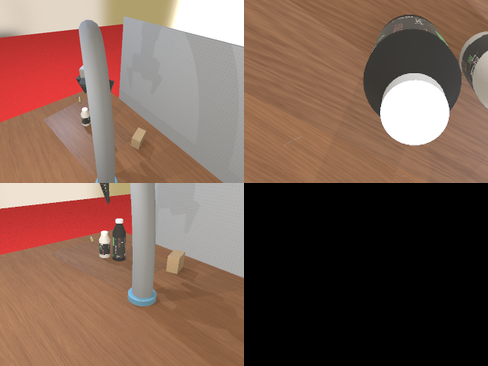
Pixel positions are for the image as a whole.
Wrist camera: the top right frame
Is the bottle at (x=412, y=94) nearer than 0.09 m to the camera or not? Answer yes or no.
No.
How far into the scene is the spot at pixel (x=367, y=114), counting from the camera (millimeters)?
343 mm.
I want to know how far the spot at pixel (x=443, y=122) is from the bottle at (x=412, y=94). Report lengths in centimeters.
1.9 cm.
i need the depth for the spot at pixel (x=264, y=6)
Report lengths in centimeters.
32.4 cm.
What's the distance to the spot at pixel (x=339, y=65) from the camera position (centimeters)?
33.2 cm.
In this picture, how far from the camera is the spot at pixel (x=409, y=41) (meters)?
0.193 m.
